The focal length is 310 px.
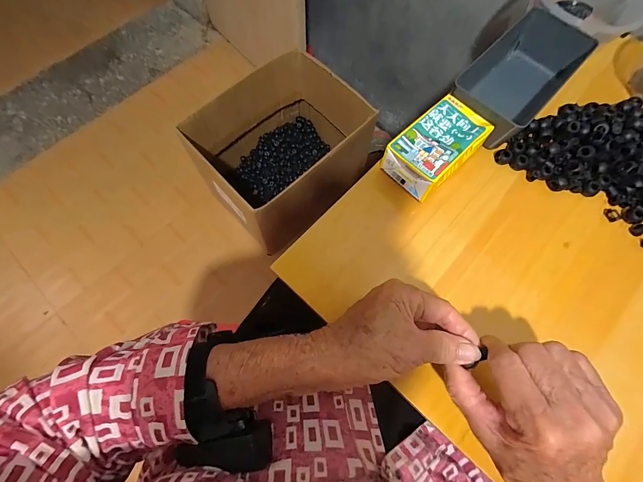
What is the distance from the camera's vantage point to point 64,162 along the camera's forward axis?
91.8cm

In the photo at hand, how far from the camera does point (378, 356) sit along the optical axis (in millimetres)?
206

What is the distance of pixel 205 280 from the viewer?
2.677ft

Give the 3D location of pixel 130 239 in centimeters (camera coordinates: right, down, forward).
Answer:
(-52.8, -0.3, 85.3)

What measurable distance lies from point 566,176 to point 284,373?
364 mm

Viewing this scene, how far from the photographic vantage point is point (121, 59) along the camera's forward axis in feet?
3.692

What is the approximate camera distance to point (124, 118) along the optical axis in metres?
1.082

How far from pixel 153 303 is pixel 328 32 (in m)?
0.895

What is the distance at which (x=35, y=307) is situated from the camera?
80.2cm

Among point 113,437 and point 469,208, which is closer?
point 113,437

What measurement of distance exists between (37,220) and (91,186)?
18.6 cm

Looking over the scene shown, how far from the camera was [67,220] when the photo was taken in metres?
0.870

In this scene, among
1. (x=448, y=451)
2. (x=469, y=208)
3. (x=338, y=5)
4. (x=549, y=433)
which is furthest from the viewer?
(x=338, y=5)

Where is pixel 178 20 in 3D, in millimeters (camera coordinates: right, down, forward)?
(-553, -851, 1193)

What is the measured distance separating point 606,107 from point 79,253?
1118 millimetres

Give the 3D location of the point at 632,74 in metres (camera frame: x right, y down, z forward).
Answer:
(0.414, -0.221, 0.411)

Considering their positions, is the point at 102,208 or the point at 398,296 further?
the point at 102,208

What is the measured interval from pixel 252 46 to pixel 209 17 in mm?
284

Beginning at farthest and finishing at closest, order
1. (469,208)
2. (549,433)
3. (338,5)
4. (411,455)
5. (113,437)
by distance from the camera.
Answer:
1. (338,5)
2. (469,208)
3. (411,455)
4. (113,437)
5. (549,433)

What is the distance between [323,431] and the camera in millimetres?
251

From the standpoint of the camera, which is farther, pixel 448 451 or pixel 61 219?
pixel 61 219

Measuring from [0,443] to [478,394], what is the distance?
0.306 meters

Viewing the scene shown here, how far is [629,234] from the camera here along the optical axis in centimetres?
33.9
